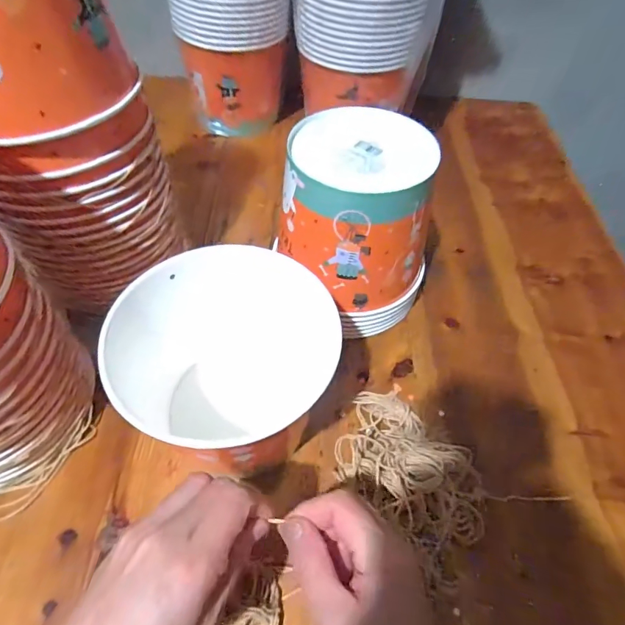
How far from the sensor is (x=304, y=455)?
0.38 metres

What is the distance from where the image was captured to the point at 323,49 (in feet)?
1.82

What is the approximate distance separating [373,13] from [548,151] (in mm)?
374

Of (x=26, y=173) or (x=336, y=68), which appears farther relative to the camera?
(x=336, y=68)

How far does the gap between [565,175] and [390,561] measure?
24.29 inches

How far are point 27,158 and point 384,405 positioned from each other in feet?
1.15

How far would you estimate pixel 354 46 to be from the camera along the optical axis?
21.33 inches

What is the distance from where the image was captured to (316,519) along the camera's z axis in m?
0.25

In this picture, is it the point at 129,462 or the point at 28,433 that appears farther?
the point at 129,462

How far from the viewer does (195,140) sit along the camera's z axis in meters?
0.66

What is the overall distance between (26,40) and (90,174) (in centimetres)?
10.1

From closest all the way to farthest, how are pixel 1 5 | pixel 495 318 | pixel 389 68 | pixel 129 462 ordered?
pixel 1 5, pixel 129 462, pixel 495 318, pixel 389 68

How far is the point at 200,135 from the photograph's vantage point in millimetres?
667

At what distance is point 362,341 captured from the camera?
1.479 ft

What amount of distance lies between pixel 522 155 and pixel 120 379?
0.70 meters

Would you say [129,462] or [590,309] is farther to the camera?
[590,309]

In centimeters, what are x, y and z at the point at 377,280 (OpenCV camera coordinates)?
(6.0, -3.0, 39.4)

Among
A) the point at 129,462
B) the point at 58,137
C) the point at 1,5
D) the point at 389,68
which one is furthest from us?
the point at 389,68

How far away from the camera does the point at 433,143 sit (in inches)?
14.75

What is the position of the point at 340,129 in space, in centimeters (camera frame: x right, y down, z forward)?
(2.6, -16.9, 39.2)

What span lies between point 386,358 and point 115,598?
0.31 m

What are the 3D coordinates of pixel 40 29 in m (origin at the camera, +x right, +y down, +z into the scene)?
(-0.176, -0.183, 0.273)

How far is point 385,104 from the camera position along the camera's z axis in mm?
571
